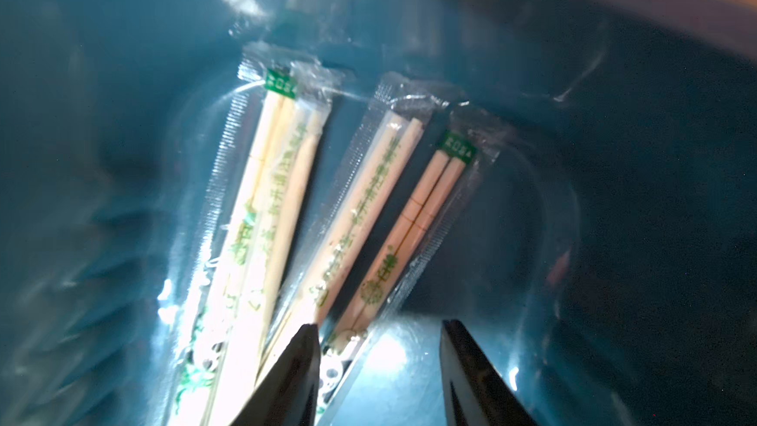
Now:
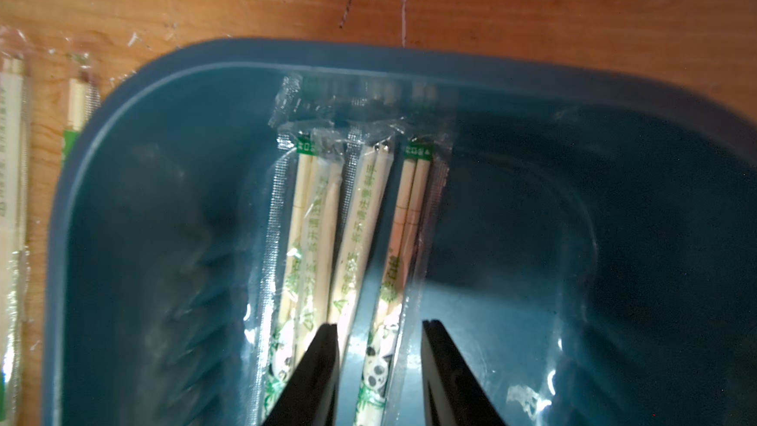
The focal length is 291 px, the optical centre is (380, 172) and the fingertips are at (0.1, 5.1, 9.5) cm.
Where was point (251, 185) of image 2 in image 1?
[183, 125]
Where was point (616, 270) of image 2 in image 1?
[598, 267]
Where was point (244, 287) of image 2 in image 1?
[163, 257]
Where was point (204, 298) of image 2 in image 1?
[100, 267]
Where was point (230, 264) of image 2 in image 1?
[143, 226]
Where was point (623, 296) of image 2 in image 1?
[603, 295]
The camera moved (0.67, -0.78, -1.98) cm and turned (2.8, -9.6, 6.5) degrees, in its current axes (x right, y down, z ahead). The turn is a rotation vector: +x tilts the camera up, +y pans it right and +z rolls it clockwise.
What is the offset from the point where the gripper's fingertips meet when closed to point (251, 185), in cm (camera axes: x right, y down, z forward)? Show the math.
Match in image 1: (183, 125)
Lens distortion: small, but non-square pixels can throw off triangulation
Estimated depth: about 12.4 cm
Right of the camera = (x - centre x) * depth / focal length = (251 - 380) * 12.4 / 291 = -5.5 cm
Down from the camera = (y - centre y) * depth / focal length = (185 - 172) * 12.4 / 291 = 0.6 cm
From the fingertips = (right, down, depth) - fingertips = (-5.5, 0.6, 12.4) - (0.1, 5.1, 9.5) = (-5.6, -4.5, 2.9) cm
Would the fingertips close on that exact spot? no
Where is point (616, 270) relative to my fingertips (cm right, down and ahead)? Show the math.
Match in image 1: (598, 267)
Lens distortion: small
Corrected for the turn = (598, 267) rotated by (-2.8, 9.6, -6.5) degrees = (704, 267)
Disparity in x = 704 - 616 = 88 px
Pixels from centre = 704 - 380 = 324 px
Depth = (focal length * move right - pixels from centre * move ahead) / disparity = (291 * 0.67 - 324 * (-1.98)) / 88 = (194.97 - (-641.52)) / 88 = 836.49 / 88 = 9.5 cm
Right of the camera: about 7.8 cm
Down from the camera: about 3.0 cm
From the fingertips = (right, down, depth) - fingertips = (7.8, 3.0, 9.5) - (0.1, 5.1, 9.5) = (7.7, -2.1, 0.0) cm
Would the fingertips close on that exact spot? no
